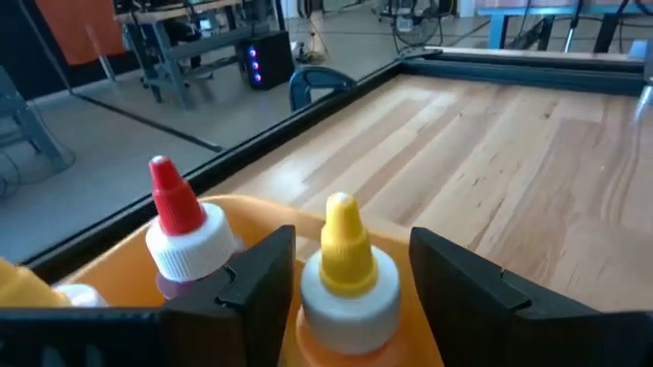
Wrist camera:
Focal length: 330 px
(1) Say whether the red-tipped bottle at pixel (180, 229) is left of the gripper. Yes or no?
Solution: yes
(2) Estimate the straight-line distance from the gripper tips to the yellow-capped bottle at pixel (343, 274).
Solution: Roughly 3.0 cm.
